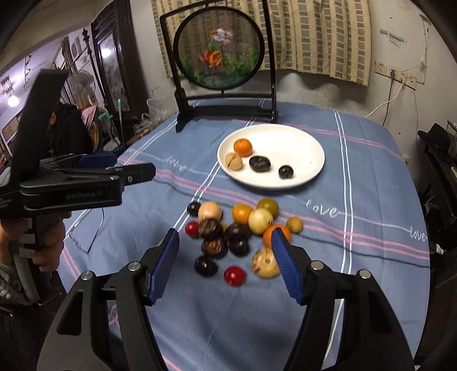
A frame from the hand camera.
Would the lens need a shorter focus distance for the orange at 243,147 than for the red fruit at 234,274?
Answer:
No
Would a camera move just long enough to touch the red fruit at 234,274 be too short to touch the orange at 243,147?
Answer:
Yes
